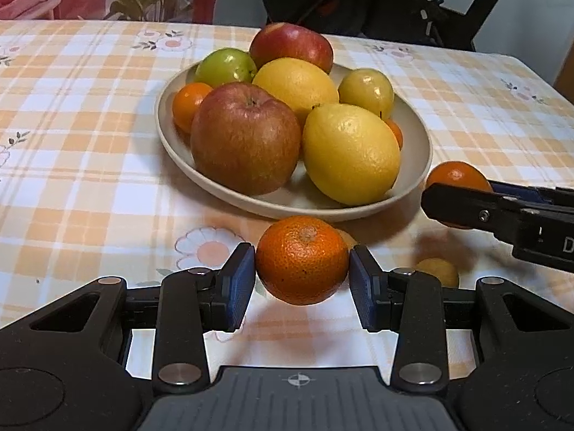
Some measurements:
To push the beige bowl at (412, 172) off the nearer of the photo's left and right edges, which side of it do I poke, left or right? Answer in JSON.
=> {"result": "left"}
Sorting the image centre and the beige bowl at (412, 172) by x ascending, which comes first, the object or the centre? Answer in JSON.
=> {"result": "the centre"}
